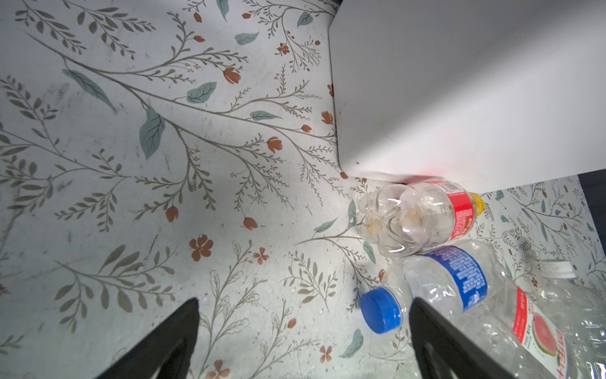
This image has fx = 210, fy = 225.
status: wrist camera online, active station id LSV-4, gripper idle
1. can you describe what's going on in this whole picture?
several clear plastic bottles are lying together on the right side of a pale surface printed with leafy branches and small reddish flowers. a big plain white boxy object fills the upper right, and dark gripper fingers poke in at the bottom edge.
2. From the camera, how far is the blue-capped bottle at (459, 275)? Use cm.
Approx. 18.8 centimetres.
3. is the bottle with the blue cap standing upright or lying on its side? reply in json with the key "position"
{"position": "lying on its side"}
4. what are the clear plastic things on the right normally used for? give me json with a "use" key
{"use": "holding drinks"}
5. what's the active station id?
the active station id is LSV-4.
